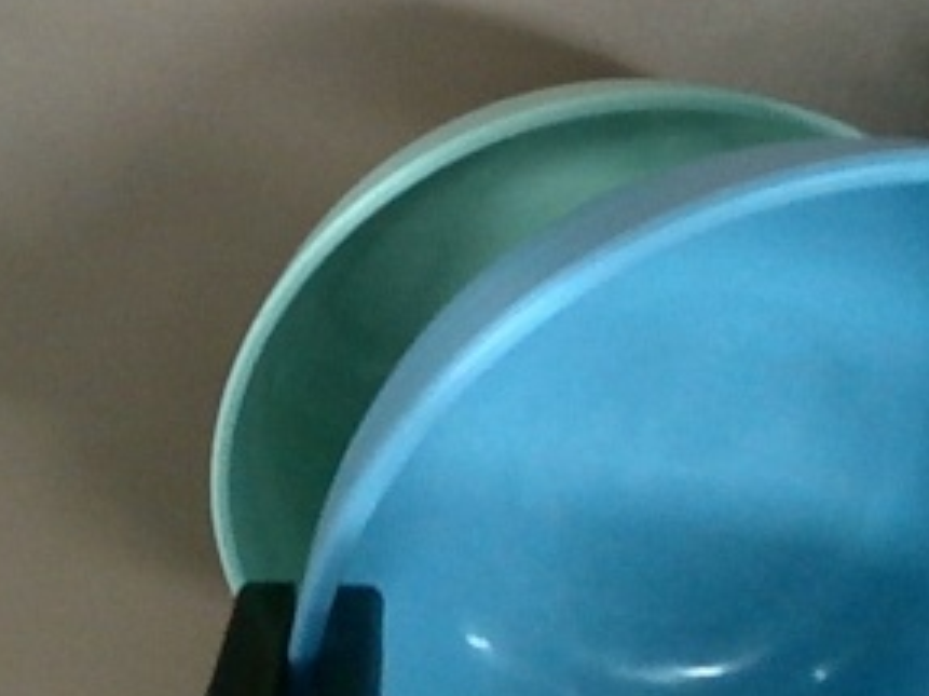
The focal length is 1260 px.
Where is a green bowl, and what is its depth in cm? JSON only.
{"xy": [380, 318], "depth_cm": 22.5}
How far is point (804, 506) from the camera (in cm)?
19.0
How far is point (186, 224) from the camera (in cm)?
24.1
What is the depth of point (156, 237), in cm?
24.1
